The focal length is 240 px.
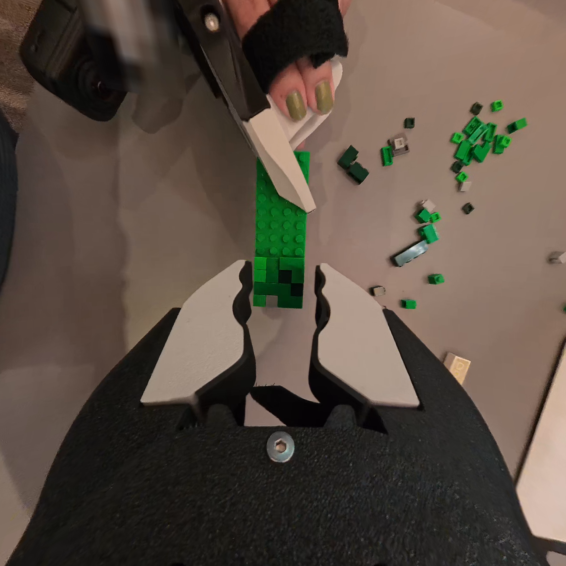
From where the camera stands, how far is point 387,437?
5.2cm

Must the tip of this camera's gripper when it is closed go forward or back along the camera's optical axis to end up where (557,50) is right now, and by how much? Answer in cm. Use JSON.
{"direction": "forward", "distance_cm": 7.7}

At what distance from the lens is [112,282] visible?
210 millimetres

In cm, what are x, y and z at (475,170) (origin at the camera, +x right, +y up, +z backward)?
(18.1, 10.6, -22.3)

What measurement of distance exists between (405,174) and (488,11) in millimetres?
161

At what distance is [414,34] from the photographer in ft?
0.694

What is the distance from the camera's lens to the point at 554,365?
0.794ft

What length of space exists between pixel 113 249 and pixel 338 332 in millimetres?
215

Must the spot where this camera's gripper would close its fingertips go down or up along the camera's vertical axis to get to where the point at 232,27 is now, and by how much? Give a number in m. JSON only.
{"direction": "up", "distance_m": 0.103}

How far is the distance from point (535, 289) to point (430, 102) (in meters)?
0.207

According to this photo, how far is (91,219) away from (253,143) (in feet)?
0.568

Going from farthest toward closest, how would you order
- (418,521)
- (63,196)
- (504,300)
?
(504,300) > (63,196) > (418,521)

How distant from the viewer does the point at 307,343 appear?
22.5 cm

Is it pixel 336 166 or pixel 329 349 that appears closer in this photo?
pixel 329 349

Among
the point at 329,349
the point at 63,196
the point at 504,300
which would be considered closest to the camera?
the point at 329,349

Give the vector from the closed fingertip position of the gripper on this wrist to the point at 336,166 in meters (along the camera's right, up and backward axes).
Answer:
(0.048, 0.096, -0.072)

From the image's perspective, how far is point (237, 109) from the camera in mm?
112

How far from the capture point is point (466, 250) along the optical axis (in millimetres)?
228

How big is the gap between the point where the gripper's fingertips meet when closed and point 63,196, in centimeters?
20.8

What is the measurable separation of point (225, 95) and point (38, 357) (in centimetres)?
26.2

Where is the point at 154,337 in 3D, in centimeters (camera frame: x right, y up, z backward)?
(-4.3, -1.8, -7.9)

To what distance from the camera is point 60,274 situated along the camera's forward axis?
0.207m

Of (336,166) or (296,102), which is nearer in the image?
(296,102)

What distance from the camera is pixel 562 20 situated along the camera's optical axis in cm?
21.8

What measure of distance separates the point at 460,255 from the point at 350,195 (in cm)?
12.2

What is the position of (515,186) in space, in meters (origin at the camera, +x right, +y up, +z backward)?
(0.222, 0.092, -0.227)

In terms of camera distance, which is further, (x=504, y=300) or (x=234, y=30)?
(x=504, y=300)
